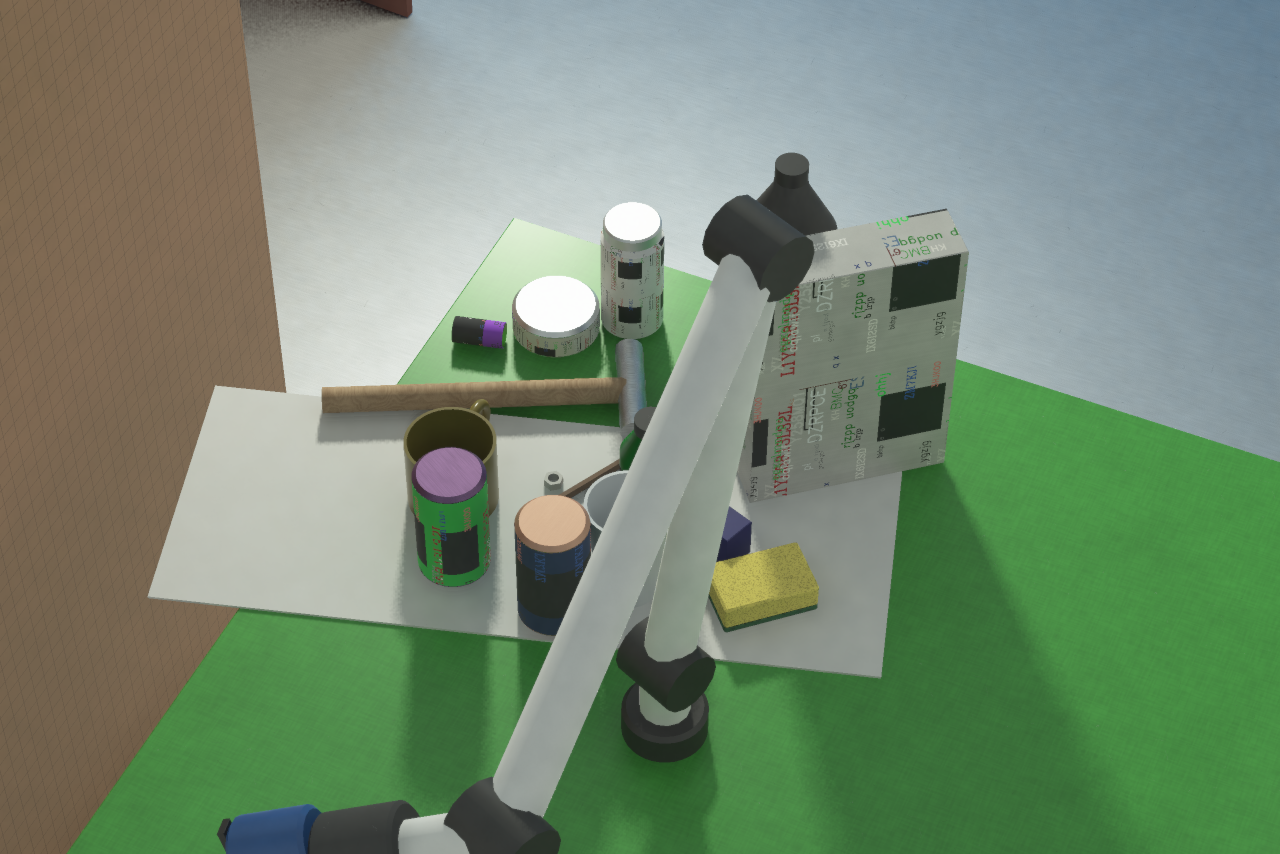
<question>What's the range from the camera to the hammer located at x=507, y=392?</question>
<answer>About 2.81 metres.</answer>
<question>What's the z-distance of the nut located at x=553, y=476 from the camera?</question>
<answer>About 2.77 metres.</answer>
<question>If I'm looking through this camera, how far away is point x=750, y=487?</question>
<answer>About 2.74 metres.</answer>
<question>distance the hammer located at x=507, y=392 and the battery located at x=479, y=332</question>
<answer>About 0.09 metres.</answer>
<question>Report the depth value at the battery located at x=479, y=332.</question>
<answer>About 2.87 metres.</answer>
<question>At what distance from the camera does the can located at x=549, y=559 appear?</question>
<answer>About 2.56 metres.</answer>
